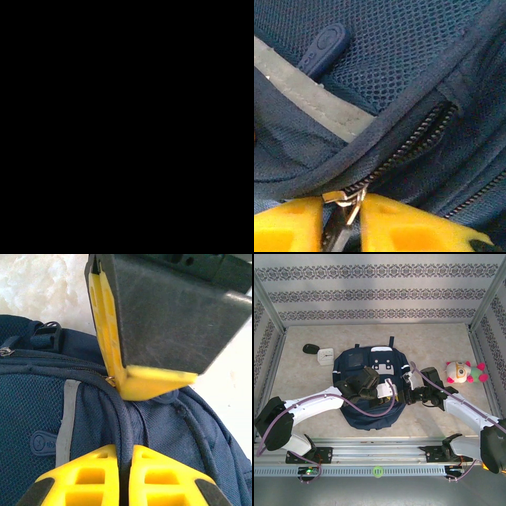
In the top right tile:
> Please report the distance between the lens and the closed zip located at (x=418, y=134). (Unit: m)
0.076
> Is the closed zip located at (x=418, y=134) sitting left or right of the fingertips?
right
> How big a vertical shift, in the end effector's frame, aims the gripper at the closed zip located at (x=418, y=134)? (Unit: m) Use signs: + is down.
-0.030
